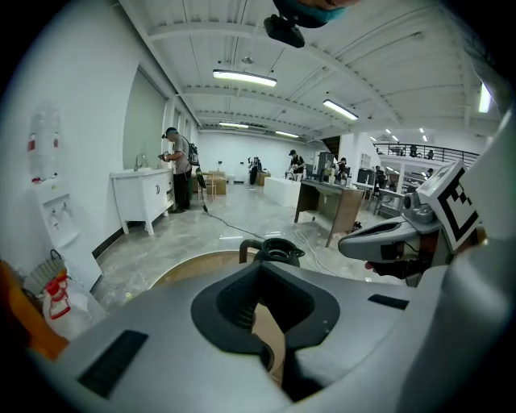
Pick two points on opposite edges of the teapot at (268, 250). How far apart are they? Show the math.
True size ≈ 18.1 cm
Edge pixels: (239, 249), (304, 253)
Size in the image = √((304 - 239)² + (253 - 249)²) = 65 px
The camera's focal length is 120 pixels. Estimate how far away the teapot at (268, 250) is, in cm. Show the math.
Depth = focal length × true size / size in the image = 120 × 18.1 / 65 = 33.4 cm
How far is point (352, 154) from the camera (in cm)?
368.8
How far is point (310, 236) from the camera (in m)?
1.65
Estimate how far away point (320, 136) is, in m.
5.02
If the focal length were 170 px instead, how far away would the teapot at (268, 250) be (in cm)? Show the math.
Depth = focal length × true size / size in the image = 170 × 18.1 / 65 = 47.3 cm
